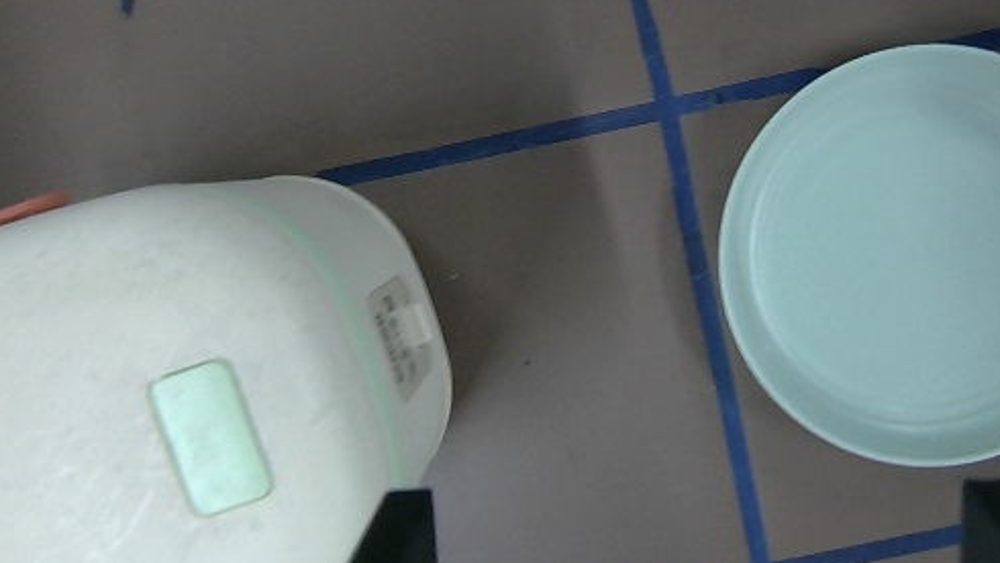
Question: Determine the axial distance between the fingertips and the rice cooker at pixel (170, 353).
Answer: 4.9 in

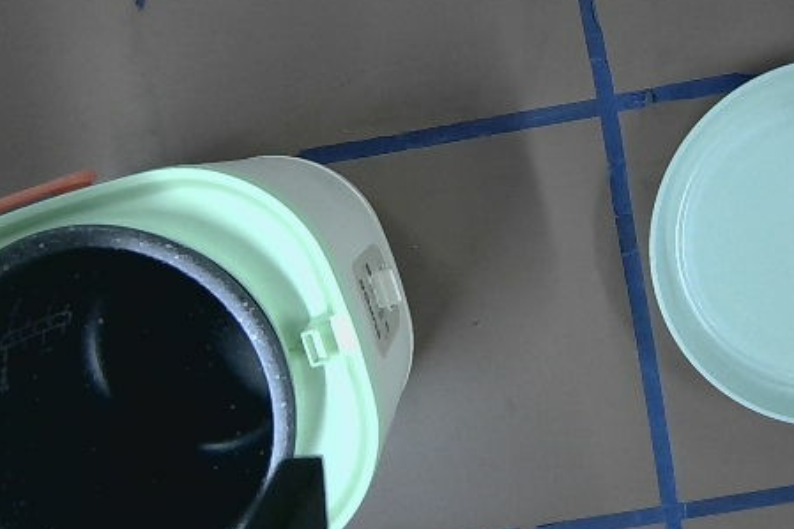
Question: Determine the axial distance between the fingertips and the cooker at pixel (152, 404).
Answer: 9.4 in

